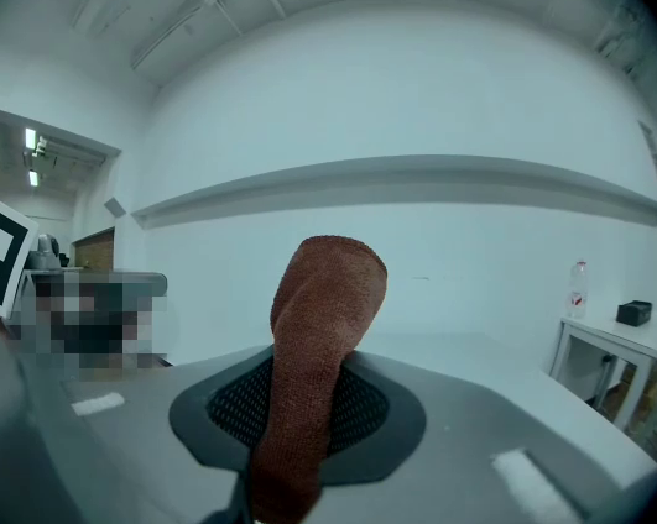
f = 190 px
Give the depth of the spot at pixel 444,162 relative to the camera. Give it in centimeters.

65.0 cm.

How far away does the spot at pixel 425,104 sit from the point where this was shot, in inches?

23.6 in.

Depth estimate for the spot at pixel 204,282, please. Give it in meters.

1.039 m.

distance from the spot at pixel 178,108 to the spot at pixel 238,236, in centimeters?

129.3 cm.

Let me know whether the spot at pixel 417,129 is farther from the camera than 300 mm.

Yes.

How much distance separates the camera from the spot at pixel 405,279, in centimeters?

78.7 cm.

